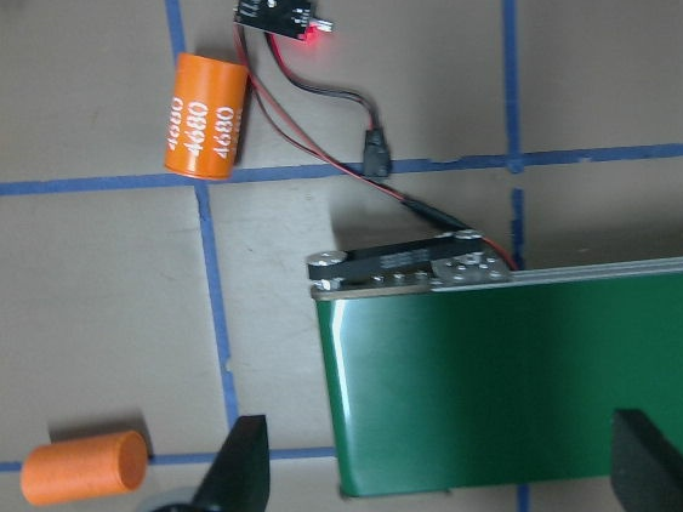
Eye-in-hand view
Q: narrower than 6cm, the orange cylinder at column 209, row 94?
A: Yes
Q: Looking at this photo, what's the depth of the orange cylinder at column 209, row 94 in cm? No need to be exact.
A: 36
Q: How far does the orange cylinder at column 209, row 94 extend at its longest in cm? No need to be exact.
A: 8
